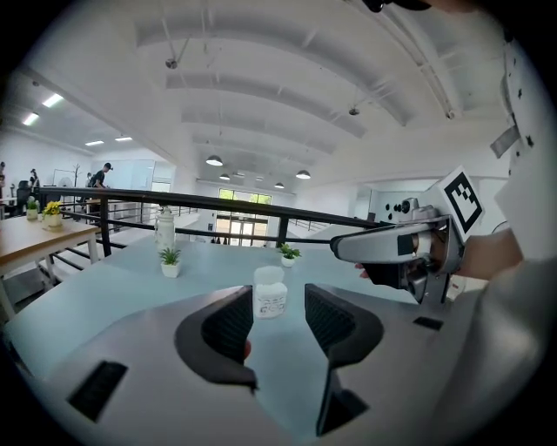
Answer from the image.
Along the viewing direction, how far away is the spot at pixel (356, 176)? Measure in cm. About 401.4 centimetres
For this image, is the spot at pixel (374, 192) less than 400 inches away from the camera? Yes
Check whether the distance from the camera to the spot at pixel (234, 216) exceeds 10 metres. No
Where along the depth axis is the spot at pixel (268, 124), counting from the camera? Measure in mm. About 3535 millimetres
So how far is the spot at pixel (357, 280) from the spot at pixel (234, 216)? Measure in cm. About 643.4 centimetres
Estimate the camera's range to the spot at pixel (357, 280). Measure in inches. About 20.0 inches
